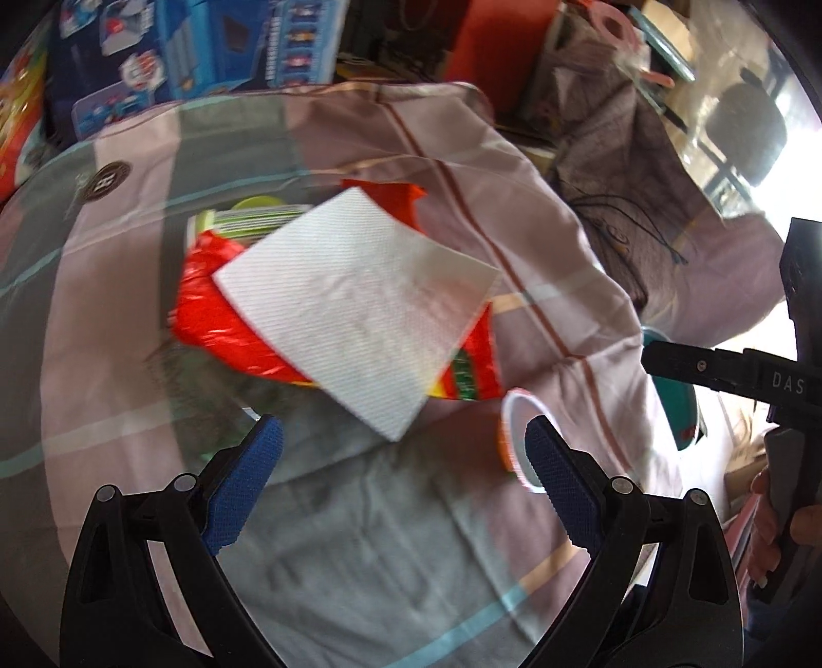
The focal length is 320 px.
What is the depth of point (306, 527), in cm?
14.5
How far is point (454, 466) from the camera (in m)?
0.18
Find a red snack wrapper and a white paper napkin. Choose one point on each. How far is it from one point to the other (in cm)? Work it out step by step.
Red snack wrapper: pixel (226, 324), depth ≈ 14.5 cm
White paper napkin: pixel (360, 303), depth ≈ 18.8 cm
Difference across the image ≈ 6.7 cm
Depth difference = 18.8 − 14.5 = 4.3 cm
Straight-line distance = √(difference across the image² + depth difference²) = √(6.7² + 4.3²) = 8.0 cm
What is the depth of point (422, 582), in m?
0.14
